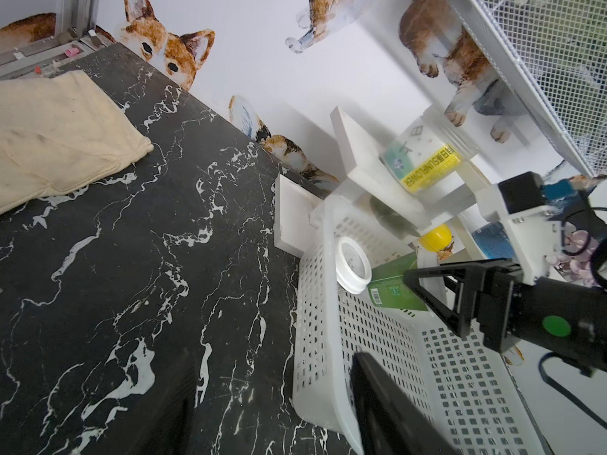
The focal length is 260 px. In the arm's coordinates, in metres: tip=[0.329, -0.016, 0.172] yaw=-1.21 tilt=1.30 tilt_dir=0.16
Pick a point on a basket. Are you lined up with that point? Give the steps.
Basket: pixel (452, 376)
Spot straight below the gripper: (150, 424)
Error right in the picture ≈ 0.423 m
Error up in the picture ≈ 0.081 m
Picture right, in the arm's axes = (cos(yaw), sin(yaw)) = (cos(-1.21), sin(-1.21)) = (0.353, -0.936)
Picture up, in the arm's axes = (-sin(yaw), cos(yaw)) = (0.936, 0.353)
Move = error right × picture right + error up × picture up = 0.423 × (0.353, -0.936) + 0.081 × (0.936, 0.353) = (0.225, -0.367) m
Goal = tip + move = (0.329, -0.016) + (0.225, -0.367) = (0.554, -0.383) m
Length of the move = √(0.225² + (-0.367)²) = 0.430 m
Lined up (within 0.02 m)? 0.430 ≥ 0.02, so no
